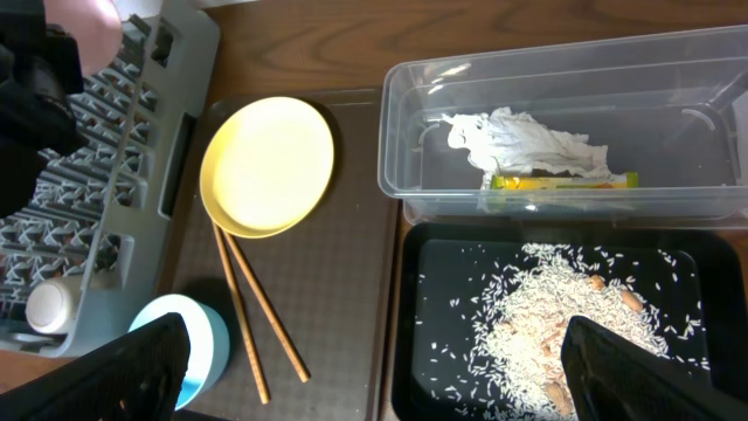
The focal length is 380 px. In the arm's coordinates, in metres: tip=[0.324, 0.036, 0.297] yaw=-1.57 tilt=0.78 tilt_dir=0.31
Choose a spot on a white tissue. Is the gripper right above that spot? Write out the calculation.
White tissue: at (512, 145)
Spot straight below the gripper: (460, 334)
Gap right in the image ~ 0.064 m
Gap up in the image ~ 0.182 m
Image right, in the arm's axes = (cos(yaw), sin(yaw)) = (cos(-1.57), sin(-1.57)) = (0.001, -1.000)
Image up, in the arm's axes = (-sin(yaw), cos(yaw)) = (1.000, 0.001)
Move = gap right * image right + gap up * image up = 0.064 * (0.001, -1.000) + 0.182 * (1.000, 0.001) = (0.182, -0.064) m
Goal = tip + move = (0.324, 0.036) + (0.182, -0.064) = (0.506, -0.028) m
Distance to move = sqrt(0.182**2 + (-0.064)**2) = 0.193 m
Lined up (within 0.02 m)? 0.193 >= 0.02, so no
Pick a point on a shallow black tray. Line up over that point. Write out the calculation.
Shallow black tray: at (445, 256)
Spot straight below the gripper: (460, 334)
Gap right in the image ~ -0.010 m
Gap up in the image ~ 0.077 m
Image right, in the arm's axes = (cos(yaw), sin(yaw)) = (cos(-1.57), sin(-1.57)) = (0.001, -1.000)
Image up, in the arm's axes = (-sin(yaw), cos(yaw)) = (1.000, 0.001)
Move = gap right * image right + gap up * image up = -0.010 * (0.001, -1.000) + 0.077 * (1.000, 0.001) = (0.077, 0.010) m
Goal = tip + move = (0.324, 0.036) + (0.077, 0.010) = (0.401, 0.046) m
Distance to move = sqrt(0.077**2 + 0.010**2) = 0.078 m
Lined up before the move (within 0.02 m)? 0.078 >= 0.02, so no
